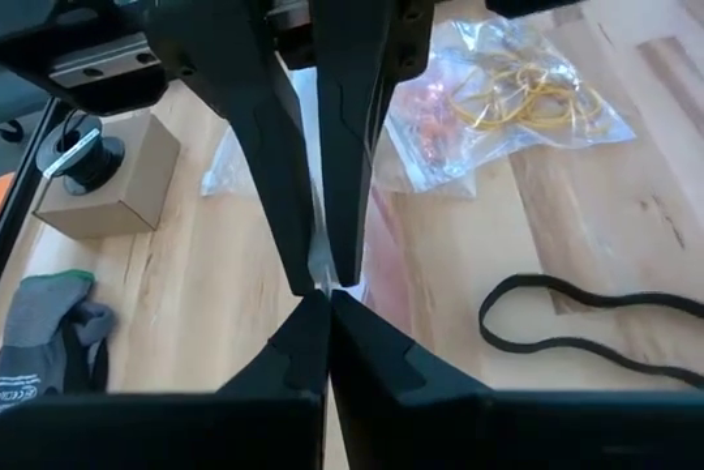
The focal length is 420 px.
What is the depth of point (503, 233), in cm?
28.3
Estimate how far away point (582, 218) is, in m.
0.270
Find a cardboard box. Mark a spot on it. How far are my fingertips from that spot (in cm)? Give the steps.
Where the fingertips would meet: pixel (330, 312), depth: about 11.0 cm
Cardboard box: pixel (115, 210), depth: about 37.1 cm
Forward = object depth - fingertip depth = 37.1 - 11.0 = 26.1 cm
Right of the fingertips: about -16.5 cm
Down from the fingertips: about -4.3 cm
Distance = sqrt(forward^2 + right^2 + down^2) = sqrt(26.1^2 + (-16.5)^2 + (-4.3)^2) = 31.2 cm
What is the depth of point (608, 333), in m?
0.235
